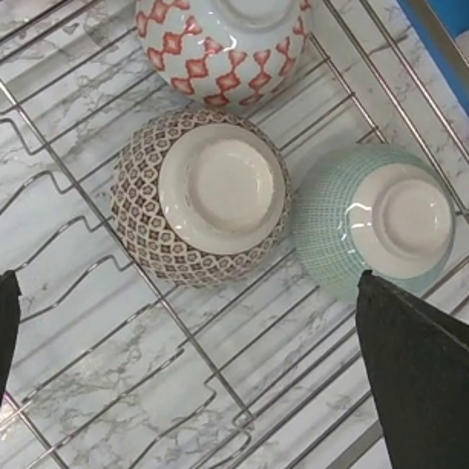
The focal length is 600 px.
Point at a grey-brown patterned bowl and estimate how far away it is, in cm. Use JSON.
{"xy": [163, 184], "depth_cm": 33.0}
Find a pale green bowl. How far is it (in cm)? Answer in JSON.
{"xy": [330, 255], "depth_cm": 37.7}
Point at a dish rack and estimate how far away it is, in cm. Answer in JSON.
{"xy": [177, 419], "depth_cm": 40.3}
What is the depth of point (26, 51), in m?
0.394
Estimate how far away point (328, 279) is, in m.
0.388
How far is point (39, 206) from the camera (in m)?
0.391
